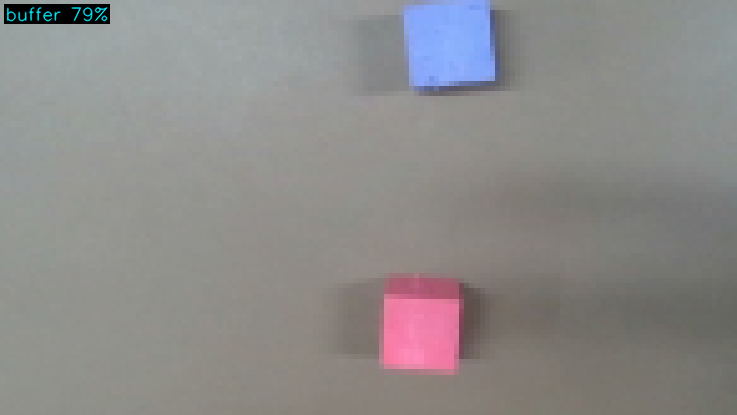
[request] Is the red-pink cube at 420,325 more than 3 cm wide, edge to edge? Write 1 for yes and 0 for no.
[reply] 1
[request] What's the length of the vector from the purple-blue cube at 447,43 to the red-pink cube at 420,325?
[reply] Approximately 21.2 cm
